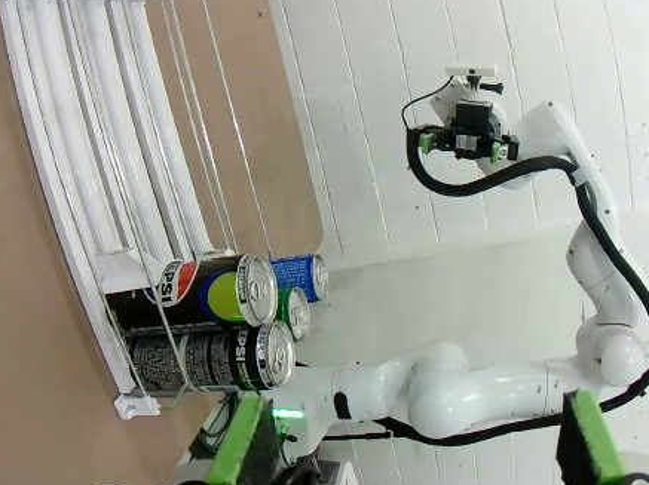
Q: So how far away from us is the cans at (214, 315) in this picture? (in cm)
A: 38.7 cm
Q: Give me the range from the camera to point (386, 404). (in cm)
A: 93.1 cm
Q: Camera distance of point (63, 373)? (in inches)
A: 14.8 in
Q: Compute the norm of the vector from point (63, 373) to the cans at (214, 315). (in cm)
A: 13.1 cm
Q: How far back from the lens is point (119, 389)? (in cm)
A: 43.2 cm
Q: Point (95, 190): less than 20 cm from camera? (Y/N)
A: N
